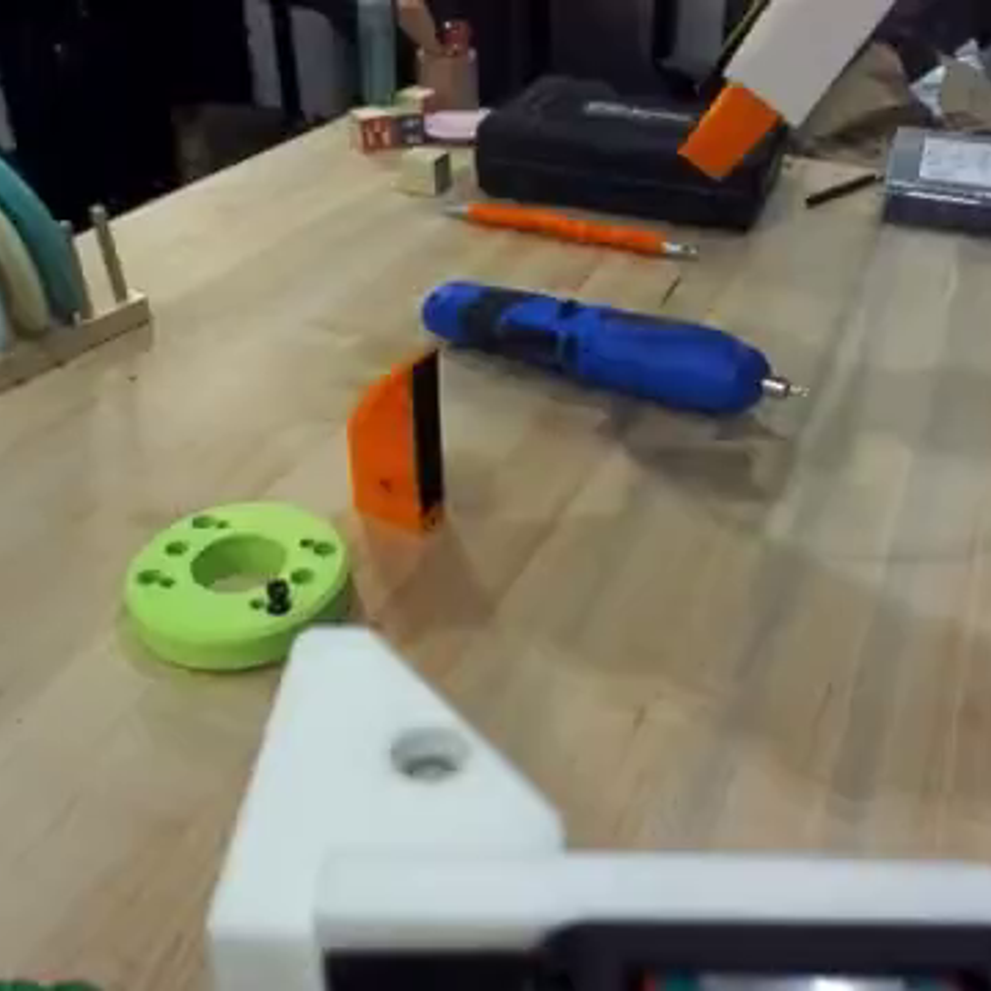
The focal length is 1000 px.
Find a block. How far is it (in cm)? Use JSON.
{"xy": [397, 444], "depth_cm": 44.0}
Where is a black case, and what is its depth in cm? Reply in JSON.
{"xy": [623, 139], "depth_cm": 77.4}
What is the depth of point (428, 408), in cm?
44.2
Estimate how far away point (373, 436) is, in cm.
44.4
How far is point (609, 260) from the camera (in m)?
0.730
